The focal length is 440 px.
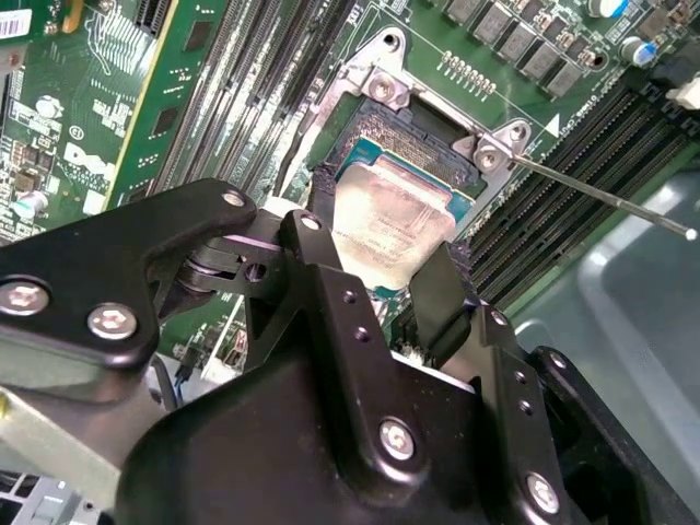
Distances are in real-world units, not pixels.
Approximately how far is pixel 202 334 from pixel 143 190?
8.9cm

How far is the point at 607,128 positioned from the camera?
154mm

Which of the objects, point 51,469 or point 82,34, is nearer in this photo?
point 51,469

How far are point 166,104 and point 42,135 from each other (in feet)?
0.213

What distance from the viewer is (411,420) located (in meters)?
0.067

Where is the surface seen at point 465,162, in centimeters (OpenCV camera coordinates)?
(4.3, -3.6, 16.0)

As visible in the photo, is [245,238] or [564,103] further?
[564,103]

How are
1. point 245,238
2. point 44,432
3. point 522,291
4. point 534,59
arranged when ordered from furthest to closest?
point 522,291
point 534,59
point 245,238
point 44,432

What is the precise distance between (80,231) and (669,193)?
19.5 cm

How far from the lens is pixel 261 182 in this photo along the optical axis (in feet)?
0.553

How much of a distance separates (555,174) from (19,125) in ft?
0.625

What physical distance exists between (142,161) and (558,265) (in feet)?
0.557

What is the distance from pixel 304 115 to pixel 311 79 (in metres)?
0.013

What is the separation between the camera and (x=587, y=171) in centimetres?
16.1

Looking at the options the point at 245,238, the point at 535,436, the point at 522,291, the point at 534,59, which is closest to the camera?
the point at 535,436

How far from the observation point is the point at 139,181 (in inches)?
5.93

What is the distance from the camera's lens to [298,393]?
6.9 cm

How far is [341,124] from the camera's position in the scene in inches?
6.11

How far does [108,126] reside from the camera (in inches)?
6.28

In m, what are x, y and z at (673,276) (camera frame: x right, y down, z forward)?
(0.115, 0.006, 0.152)

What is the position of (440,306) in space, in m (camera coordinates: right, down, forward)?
(0.029, 0.015, 0.137)

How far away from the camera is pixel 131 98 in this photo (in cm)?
15.4

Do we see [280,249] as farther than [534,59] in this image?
No
